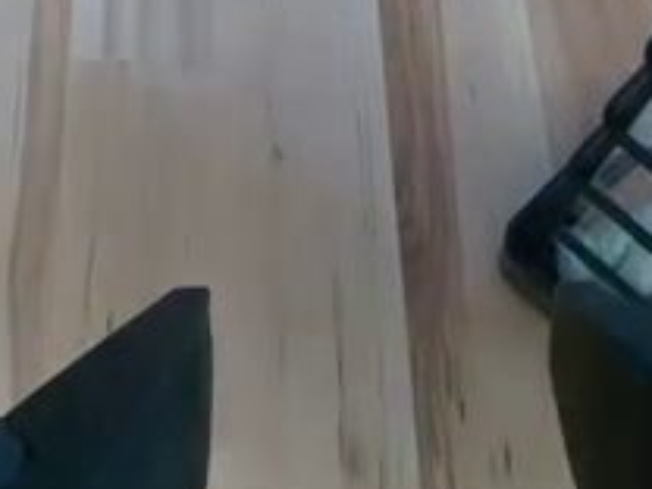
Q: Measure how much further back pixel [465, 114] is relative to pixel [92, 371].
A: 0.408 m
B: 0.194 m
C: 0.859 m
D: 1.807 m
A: B
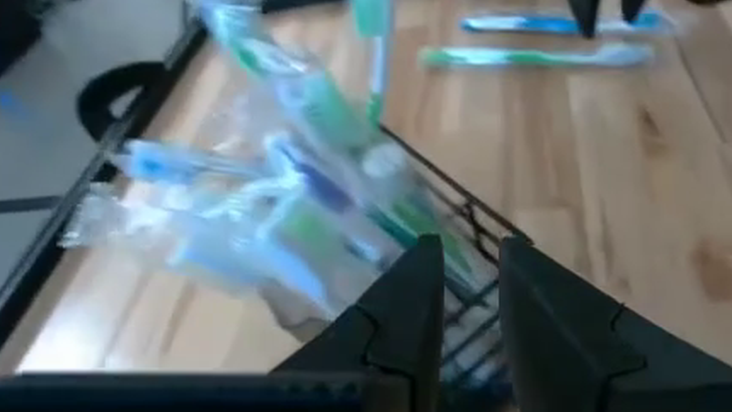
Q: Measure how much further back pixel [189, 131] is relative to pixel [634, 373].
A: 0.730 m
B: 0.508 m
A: B
